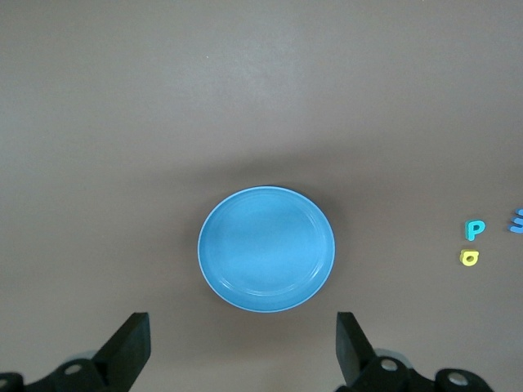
I need the width of the blue plate at (x=265, y=242). Use cm. A rough figure will do. Number only.
Answer: 20
How far from the camera would you say the blue plate at (x=265, y=242) is? Use cm. A rough figure will do. Number only.
Answer: 47
